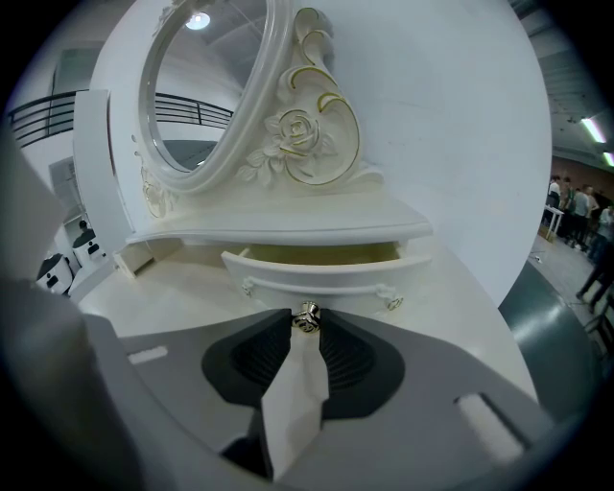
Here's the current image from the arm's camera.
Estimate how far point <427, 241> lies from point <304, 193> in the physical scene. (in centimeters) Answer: Close to 24.2 cm.
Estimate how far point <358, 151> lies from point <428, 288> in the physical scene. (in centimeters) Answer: Close to 20.8 cm.
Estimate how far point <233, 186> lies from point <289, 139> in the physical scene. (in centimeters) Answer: Close to 14.5 cm.
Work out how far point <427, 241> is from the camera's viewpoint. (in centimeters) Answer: About 22.6 cm.
